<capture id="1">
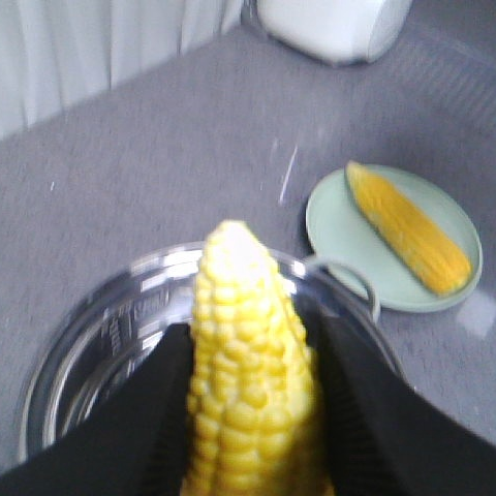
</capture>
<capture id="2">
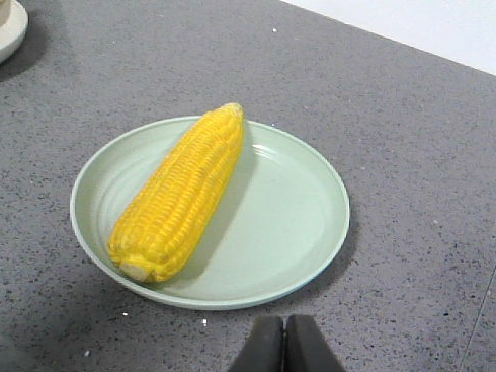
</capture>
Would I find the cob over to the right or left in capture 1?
right

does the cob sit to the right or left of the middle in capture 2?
left

